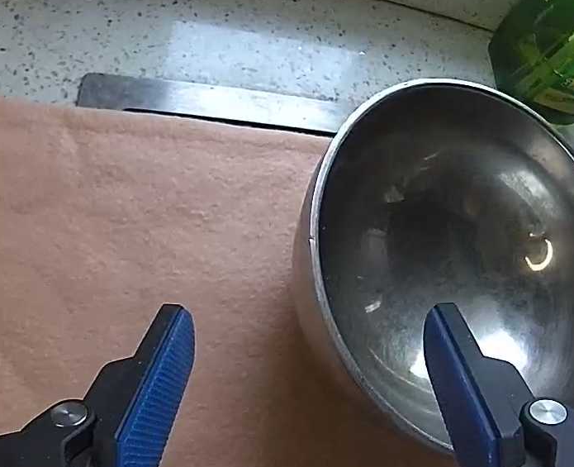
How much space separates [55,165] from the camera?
0.651 ft

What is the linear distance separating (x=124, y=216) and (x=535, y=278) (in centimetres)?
17.8

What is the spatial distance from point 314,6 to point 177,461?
276mm

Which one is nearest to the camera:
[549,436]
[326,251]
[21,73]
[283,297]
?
[549,436]

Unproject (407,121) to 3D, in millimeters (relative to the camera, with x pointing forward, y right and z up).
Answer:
(182, 45, 41)

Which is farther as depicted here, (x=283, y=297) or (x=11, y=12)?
(x=11, y=12)

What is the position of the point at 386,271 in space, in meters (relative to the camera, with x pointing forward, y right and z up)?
(0.188, 0.037, -0.015)

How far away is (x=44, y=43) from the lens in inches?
9.67

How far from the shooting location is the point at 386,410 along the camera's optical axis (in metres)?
0.137

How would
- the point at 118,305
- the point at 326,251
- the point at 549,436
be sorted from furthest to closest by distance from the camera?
the point at 118,305
the point at 326,251
the point at 549,436

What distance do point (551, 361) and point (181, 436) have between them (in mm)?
153

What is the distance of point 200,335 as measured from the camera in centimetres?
19.7

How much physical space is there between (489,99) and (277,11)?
16.5cm

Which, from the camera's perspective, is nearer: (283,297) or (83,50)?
(283,297)

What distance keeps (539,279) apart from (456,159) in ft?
0.219

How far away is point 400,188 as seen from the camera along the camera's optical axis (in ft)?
0.628

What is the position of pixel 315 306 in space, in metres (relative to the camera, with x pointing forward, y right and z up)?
(0.145, 0.008, -0.021)

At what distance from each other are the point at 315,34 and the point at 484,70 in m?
0.133

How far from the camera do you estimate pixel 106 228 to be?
19.8cm

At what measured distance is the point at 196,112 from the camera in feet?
0.843

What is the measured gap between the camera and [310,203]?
15.4 centimetres

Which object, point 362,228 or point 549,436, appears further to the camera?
point 362,228

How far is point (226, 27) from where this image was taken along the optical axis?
11.15 inches
